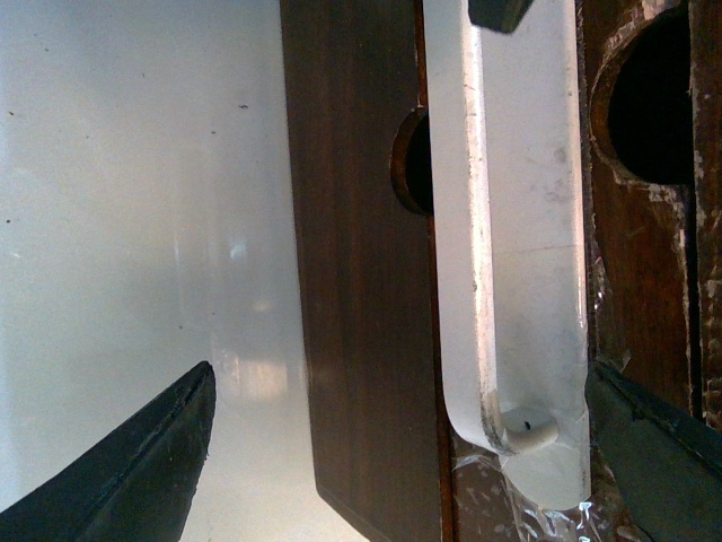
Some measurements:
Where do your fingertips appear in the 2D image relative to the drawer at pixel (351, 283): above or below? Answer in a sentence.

In the 2D image, the fingertips are below the drawer at pixel (351, 283).

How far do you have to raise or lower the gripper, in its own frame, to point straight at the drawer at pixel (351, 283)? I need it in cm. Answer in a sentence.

Go 3.6 centimeters down.

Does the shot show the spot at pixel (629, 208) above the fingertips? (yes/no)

Yes.

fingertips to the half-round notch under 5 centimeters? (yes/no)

no

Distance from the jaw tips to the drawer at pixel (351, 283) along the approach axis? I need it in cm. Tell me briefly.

10.0 centimeters forward.

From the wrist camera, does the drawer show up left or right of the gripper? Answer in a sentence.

It's left for the drawer.

